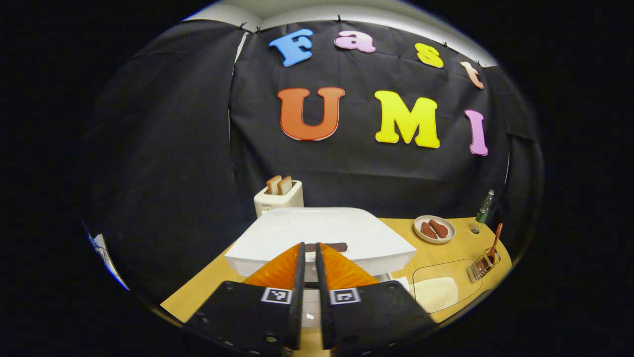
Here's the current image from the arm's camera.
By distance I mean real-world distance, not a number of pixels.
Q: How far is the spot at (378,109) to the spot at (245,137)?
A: The distance is about 657 mm.
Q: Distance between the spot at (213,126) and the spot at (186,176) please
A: 293 mm
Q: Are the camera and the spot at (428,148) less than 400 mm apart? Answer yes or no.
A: no
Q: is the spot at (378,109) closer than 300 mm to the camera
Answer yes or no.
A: no
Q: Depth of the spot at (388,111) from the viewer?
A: Roughly 622 mm.
